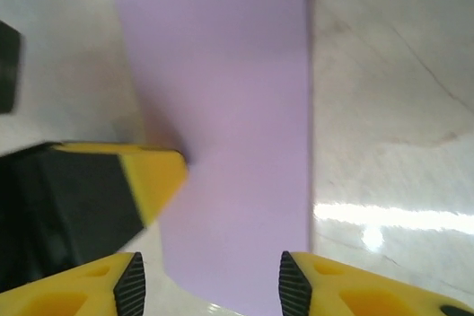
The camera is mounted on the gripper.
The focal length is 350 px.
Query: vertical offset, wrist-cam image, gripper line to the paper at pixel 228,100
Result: 14 mm up
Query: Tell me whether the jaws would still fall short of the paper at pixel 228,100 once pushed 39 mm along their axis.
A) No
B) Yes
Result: B
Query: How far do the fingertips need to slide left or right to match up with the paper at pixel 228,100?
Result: 9 mm right
